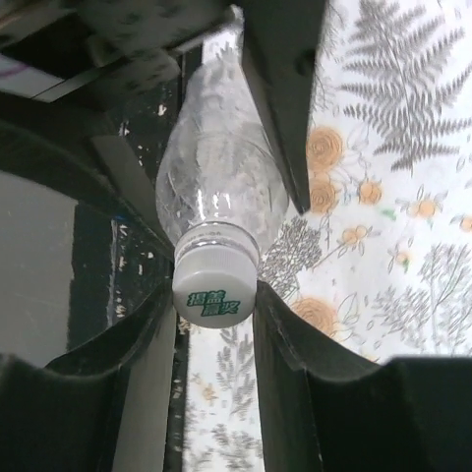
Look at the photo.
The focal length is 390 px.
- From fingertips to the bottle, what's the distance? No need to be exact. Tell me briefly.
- Straight-line range from the fingertips to the bottle: 3 centimeters.
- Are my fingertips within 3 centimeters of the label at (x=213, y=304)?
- yes
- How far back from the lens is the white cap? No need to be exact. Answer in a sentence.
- The white cap has a depth from the camera of 13 centimeters.
